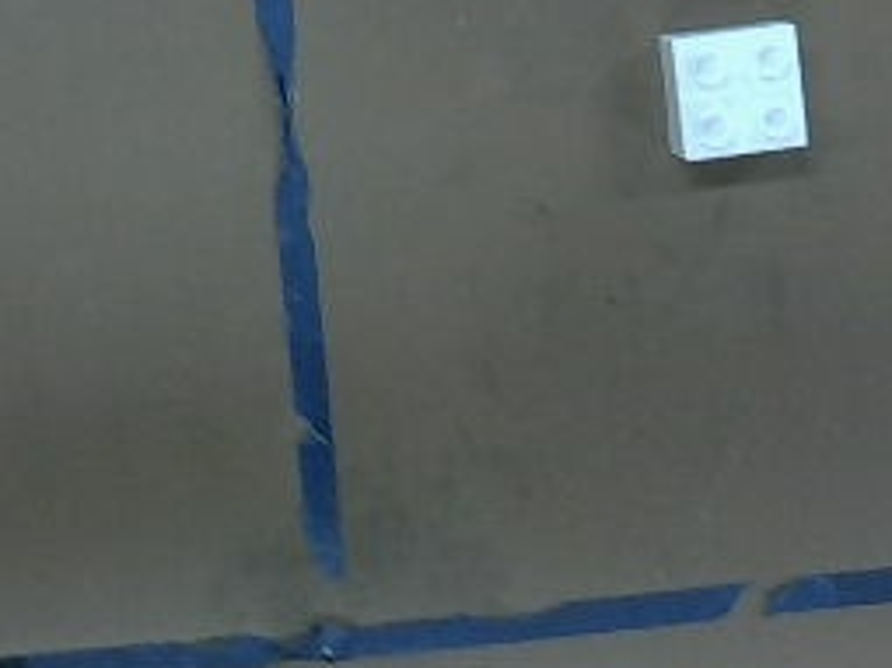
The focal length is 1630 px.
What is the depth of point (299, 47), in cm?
43.1
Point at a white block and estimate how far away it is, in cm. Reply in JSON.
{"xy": [729, 75], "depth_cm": 41.3}
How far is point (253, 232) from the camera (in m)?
0.43
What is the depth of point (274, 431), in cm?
44.0
